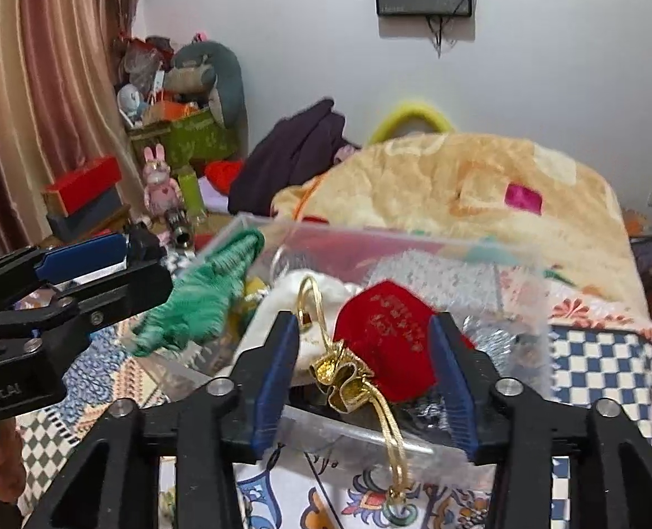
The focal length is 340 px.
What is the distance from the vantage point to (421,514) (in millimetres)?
159

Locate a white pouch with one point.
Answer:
(282, 303)

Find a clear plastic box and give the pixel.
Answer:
(516, 270)

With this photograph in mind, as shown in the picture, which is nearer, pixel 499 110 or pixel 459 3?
pixel 459 3

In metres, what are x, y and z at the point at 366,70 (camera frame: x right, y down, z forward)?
(0.170, -0.874, 1.374)

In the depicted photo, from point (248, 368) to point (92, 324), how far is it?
67mm

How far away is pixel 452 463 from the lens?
0.131m

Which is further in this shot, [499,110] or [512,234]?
[499,110]

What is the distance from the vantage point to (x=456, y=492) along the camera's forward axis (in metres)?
0.166

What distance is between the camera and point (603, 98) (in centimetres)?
98.3

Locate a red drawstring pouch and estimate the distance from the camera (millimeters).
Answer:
[394, 343], 172 millimeters

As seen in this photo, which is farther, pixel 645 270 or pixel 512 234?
pixel 645 270

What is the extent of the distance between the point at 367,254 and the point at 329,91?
147.2 centimetres

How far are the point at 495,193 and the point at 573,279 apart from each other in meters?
0.263

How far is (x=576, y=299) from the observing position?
298mm

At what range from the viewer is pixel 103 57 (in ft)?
4.398

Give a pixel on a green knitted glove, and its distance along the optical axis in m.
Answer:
(193,298), 0.191 m

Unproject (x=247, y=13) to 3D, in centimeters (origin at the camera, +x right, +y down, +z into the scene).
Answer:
(-44.0, -125.6, 138.3)

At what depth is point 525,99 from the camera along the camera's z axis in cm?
116.2

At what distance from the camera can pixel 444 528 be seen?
0.489 feet

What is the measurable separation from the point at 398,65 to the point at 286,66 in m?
0.560
